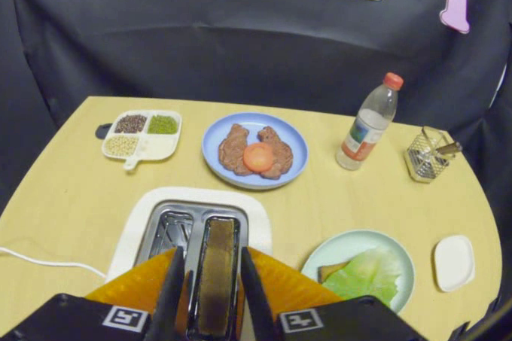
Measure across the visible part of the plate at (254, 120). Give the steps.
Actual size: about 20.6 cm
Opposite edges: (203, 145), (307, 157)
Apparent size = sqrt((307 - 203)^2 + (157 - 145)^2) = 105 px
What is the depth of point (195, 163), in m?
0.45
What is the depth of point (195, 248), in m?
0.17
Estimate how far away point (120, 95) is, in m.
0.70
